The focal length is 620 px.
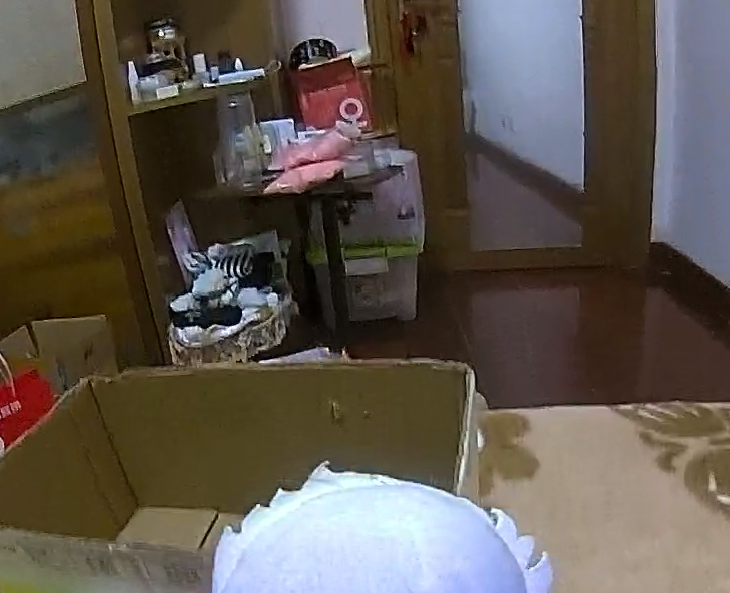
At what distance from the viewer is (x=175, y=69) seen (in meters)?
1.36

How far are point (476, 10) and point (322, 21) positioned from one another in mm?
474

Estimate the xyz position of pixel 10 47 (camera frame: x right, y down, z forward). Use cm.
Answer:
(-77.9, -61.7, 116.3)

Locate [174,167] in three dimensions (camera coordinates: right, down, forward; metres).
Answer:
(-0.461, -0.334, 1.465)

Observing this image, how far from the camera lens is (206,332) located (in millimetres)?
1287

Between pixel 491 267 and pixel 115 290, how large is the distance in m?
1.21

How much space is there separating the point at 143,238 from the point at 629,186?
60.31 inches

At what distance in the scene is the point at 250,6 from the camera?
1405 millimetres

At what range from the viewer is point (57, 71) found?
1197mm

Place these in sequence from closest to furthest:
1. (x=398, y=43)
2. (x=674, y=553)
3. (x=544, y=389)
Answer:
(x=674, y=553) < (x=544, y=389) < (x=398, y=43)

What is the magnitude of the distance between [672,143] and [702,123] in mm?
210

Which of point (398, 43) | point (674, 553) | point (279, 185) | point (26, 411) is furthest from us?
point (398, 43)

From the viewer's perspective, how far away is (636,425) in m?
0.43

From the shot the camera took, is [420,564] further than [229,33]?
No

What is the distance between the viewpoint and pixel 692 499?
1.122 ft

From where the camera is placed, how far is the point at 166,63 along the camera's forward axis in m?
1.35

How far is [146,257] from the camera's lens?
4.439 ft

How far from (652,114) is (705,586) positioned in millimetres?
1933

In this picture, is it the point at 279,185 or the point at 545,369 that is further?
the point at 545,369

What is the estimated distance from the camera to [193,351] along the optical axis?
4.262 ft

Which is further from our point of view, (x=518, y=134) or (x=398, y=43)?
(x=518, y=134)

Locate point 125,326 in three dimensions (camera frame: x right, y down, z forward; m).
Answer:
(-0.595, 0.053, 1.470)

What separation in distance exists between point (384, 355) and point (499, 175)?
81.6 centimetres
